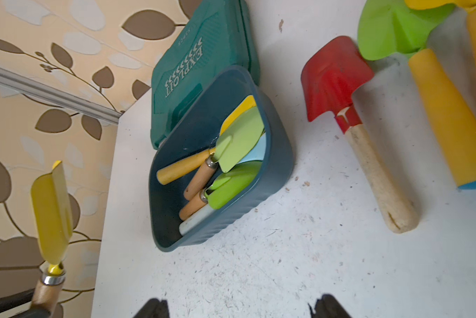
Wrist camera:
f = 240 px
If I poke the right side of the yellow shovel near (48, 189), as seen in the image, does it move closer to the red shovel near (336, 72)?
(A) no (B) yes
(A)
If the red shovel near (336, 72) were knocked directly away from the yellow shovel near (48, 189), would it slide toward the right or left edge of the picture?
(A) right (B) left
(A)
If the photo were rotated 90 degrees clockwise, which would be further left: the red shovel near (336, 72) or the yellow shovel near (48, 189)?
(A) the yellow shovel (B) the red shovel
(A)
